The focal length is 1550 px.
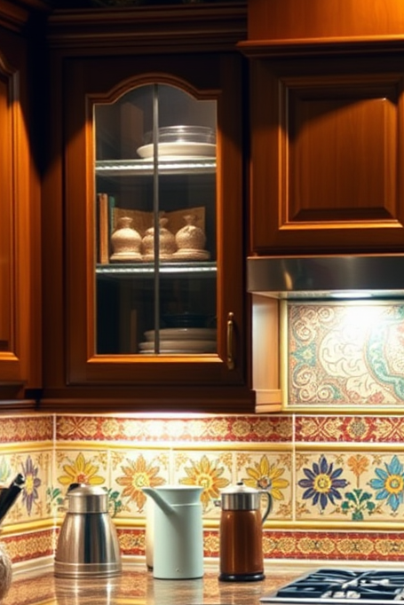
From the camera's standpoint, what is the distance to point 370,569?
4.08 meters

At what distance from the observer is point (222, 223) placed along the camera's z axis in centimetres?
394

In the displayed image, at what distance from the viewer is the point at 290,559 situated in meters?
4.23

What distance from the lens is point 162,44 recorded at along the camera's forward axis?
13.1 ft

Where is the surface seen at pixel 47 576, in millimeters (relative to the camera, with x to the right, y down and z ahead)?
(-419, 741, 4173)

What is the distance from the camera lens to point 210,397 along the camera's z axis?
393cm

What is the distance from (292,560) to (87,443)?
2.22 ft

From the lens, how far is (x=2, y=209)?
3795mm

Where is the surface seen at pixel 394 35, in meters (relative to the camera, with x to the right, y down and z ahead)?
(0.47, -0.65, 3.81)

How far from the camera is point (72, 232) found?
4.05m

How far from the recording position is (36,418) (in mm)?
4366

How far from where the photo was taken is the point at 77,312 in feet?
13.2

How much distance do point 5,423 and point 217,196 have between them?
2.82 ft

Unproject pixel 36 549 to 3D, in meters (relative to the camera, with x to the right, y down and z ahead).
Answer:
(-0.47, 0.69, 4.34)

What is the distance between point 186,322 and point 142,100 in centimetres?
58

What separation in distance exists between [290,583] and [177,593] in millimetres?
296

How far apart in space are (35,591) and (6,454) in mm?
482

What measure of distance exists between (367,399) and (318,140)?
756mm
